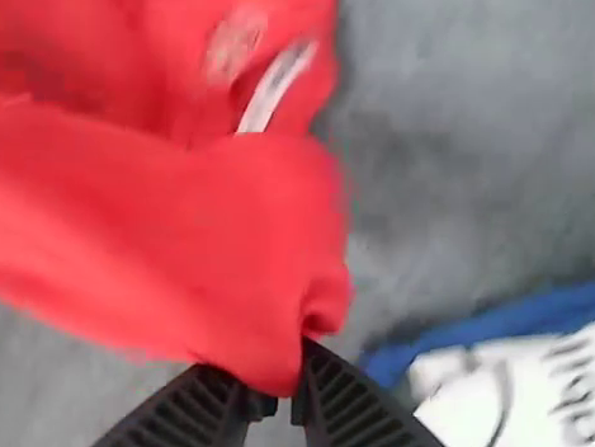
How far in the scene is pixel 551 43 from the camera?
249 millimetres

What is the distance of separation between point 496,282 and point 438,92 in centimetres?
9.0

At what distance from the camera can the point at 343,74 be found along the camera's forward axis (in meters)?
0.247

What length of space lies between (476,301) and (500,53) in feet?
0.361

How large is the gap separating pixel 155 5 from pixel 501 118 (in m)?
0.151

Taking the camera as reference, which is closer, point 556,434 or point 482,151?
point 556,434

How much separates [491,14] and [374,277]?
12.4 cm

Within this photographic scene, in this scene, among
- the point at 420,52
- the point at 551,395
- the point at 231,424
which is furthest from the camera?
the point at 420,52

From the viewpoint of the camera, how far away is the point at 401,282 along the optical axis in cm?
25.9

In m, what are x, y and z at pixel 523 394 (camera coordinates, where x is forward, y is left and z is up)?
(0.203, -0.082, -0.062)

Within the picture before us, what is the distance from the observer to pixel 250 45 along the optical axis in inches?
8.95

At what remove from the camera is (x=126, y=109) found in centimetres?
23.2

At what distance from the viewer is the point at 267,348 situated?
124 millimetres

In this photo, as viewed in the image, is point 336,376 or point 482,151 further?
point 482,151

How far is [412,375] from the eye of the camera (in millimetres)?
212

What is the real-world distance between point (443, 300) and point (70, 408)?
0.177 meters

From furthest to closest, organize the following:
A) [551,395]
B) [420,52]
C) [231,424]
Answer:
1. [420,52]
2. [551,395]
3. [231,424]

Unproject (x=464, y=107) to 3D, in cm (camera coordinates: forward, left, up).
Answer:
(25.1, -7.3, 5.1)

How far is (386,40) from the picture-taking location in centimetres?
24.7

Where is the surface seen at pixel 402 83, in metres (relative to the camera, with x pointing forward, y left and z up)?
(0.249, -0.045, 0.060)

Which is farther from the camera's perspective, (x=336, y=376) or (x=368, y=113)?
(x=368, y=113)

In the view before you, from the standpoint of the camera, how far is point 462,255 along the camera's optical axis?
10.17 inches

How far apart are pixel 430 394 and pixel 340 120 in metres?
0.120
